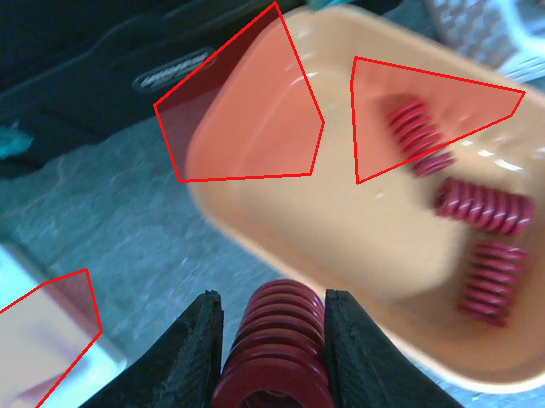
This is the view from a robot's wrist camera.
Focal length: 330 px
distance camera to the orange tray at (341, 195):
26 cm.
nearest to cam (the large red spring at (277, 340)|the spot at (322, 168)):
The large red spring at (277, 340).
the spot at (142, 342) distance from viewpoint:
27 cm.
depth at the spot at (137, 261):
28 cm.
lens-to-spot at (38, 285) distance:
28 cm.
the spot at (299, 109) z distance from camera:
27 cm.
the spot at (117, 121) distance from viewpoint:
28 cm.
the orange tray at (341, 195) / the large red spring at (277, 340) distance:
19 cm.
